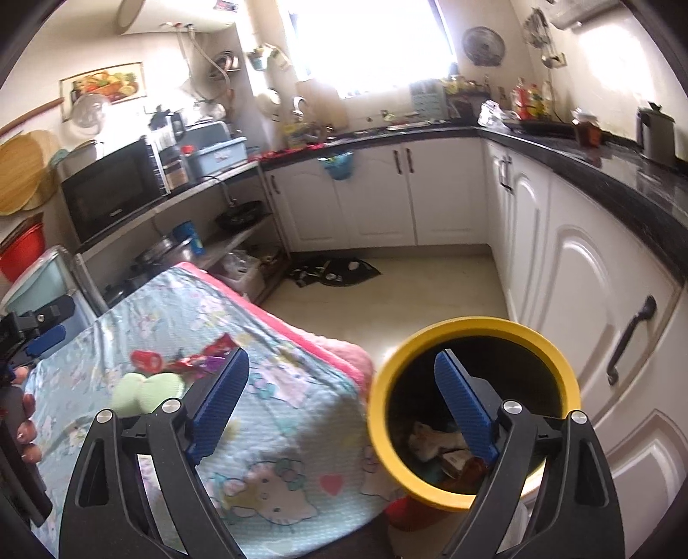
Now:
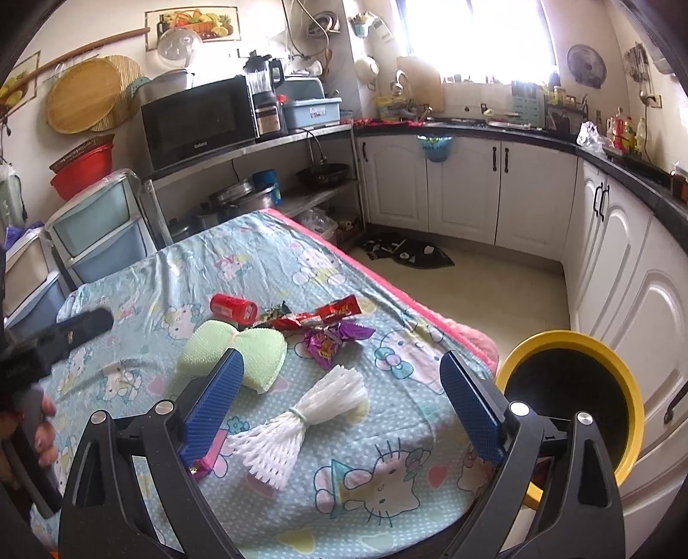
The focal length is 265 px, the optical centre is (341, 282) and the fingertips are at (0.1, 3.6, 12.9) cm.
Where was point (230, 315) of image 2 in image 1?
[144, 367]
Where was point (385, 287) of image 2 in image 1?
[262, 319]
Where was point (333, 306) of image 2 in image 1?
[214, 345]
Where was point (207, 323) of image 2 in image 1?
[125, 377]
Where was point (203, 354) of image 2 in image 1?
[122, 401]
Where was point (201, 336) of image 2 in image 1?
[121, 388]
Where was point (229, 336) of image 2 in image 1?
[139, 383]
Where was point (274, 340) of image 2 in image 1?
[171, 382]
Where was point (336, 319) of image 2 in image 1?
[219, 355]
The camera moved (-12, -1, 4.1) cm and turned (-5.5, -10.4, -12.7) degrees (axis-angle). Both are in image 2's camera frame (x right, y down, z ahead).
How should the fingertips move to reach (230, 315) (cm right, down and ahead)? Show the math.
In image 1: (144, 367)
Lens distortion: too large to triangulate
Depth ≈ 34.5 cm
Right of the camera ≈ -15.6 cm
Down from the camera ≈ 4.6 cm
From the fingertips = (right, down, depth) - fingertips = (-15.6, 4.6, 34.5) - (0.1, 3.6, 12.9) = (-15.7, 1.0, 21.6) cm
Between the fingers? no
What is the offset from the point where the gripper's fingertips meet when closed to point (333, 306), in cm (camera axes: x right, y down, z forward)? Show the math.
In image 1: (214, 345)
Lens distortion: too large to triangulate
Depth ≈ 33.5 cm
Right of the camera = (x - centre x) × depth / focal length = (333 - 341) × 33.5 / 265 = -1.0 cm
Down from the camera = (y - centre y) × depth / focal length = (306 - 282) × 33.5 / 265 = 3.0 cm
From the fingertips = (right, down, depth) - fingertips = (-1.0, 3.0, 33.5) - (0.1, 3.6, 12.9) = (-1.1, -0.6, 20.6) cm
Between the fingers? no
